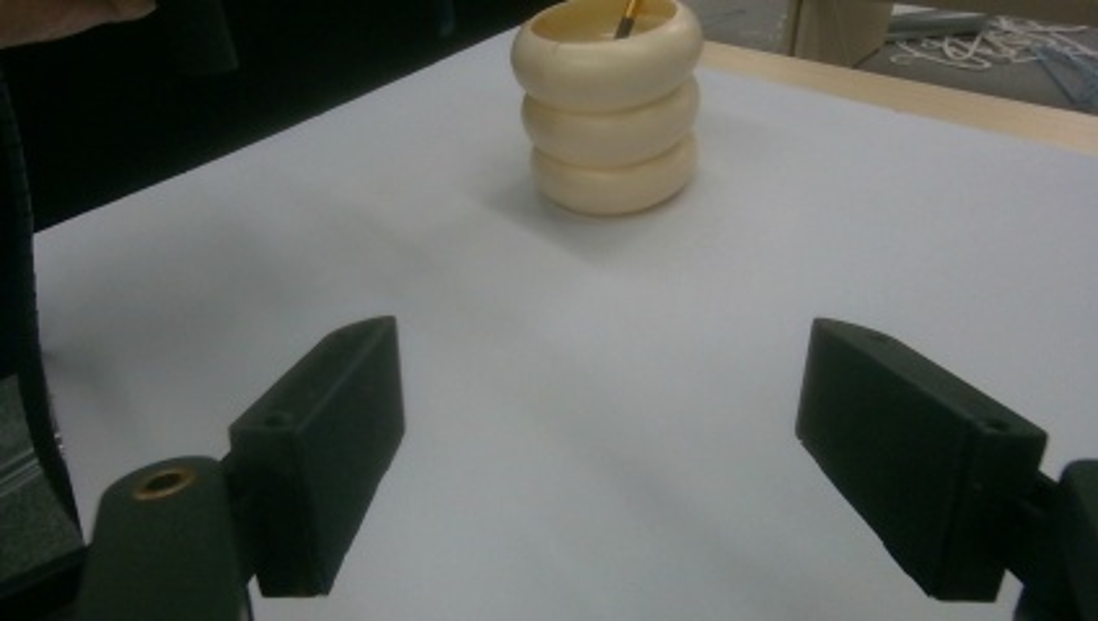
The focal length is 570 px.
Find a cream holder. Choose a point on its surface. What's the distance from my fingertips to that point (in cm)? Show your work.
Where the fingertips would meet: at (592, 343), depth: about 11.2 cm
Cream holder: at (612, 99), depth: about 28.0 cm
Forward = object depth - fingertip depth = 28.0 - 11.2 = 16.8 cm
Right of the fingertips: about 2.3 cm
Down from the fingertips: about -11.2 cm
Total distance = sqrt(forward^2 + right^2 + down^2) = sqrt(16.8^2 + 2.3^2 + (-11.2)^2) = 20.3 cm
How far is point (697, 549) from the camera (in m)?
0.191
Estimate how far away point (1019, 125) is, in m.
0.377
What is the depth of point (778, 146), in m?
0.366
